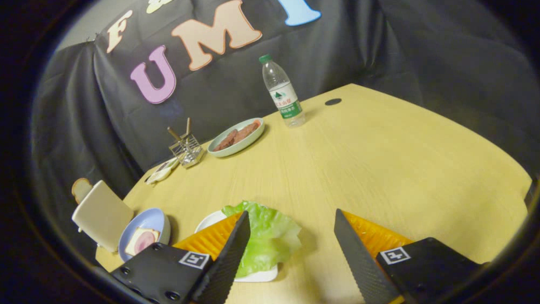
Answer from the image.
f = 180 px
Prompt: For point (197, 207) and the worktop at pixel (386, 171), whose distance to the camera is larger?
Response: point (197, 207)

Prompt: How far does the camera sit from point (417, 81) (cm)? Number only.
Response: 55.6

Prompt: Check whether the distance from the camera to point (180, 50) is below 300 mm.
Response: no

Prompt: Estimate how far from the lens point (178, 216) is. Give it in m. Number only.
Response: 0.346

